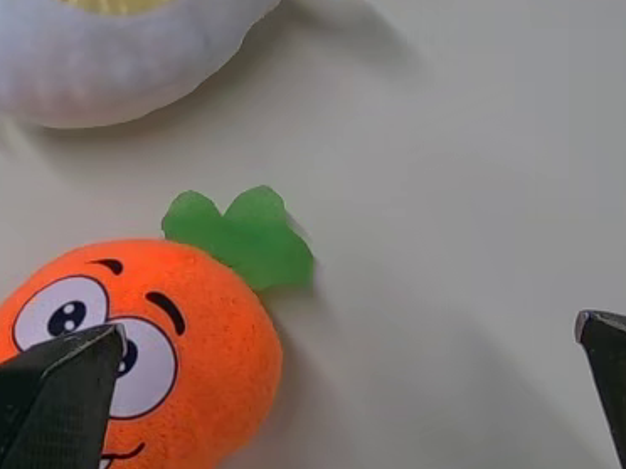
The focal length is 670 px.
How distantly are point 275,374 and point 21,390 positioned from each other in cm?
8.9

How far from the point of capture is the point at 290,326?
17.7cm

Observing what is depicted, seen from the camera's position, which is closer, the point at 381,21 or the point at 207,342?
the point at 207,342

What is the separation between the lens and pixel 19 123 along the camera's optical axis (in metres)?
0.204

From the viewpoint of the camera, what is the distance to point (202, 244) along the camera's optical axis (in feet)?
0.581

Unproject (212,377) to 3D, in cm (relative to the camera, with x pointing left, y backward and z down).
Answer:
(2.2, -14.1, 3.1)

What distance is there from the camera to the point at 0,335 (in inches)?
5.55

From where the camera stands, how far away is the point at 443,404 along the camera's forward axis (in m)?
0.172

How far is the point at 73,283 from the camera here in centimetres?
14.5

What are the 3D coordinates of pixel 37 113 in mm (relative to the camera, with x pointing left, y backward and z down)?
(75, -180, -33)

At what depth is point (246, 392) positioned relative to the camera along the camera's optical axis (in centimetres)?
14.7

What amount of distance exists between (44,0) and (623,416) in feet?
0.528

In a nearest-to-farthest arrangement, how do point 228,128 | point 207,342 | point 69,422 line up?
point 69,422 < point 207,342 < point 228,128

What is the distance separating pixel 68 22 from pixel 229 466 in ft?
0.392

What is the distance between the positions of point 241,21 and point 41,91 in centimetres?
5.9

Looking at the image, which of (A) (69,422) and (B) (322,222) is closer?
(A) (69,422)

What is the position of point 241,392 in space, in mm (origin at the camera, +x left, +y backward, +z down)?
(16, -145, 35)

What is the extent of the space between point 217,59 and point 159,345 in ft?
0.300

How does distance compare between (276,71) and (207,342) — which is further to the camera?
(276,71)

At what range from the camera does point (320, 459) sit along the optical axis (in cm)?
16.1

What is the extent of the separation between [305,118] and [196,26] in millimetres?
44

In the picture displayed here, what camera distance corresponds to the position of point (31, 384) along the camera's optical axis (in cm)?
7.2

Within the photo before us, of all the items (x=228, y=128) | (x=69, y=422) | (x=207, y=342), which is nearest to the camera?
(x=69, y=422)
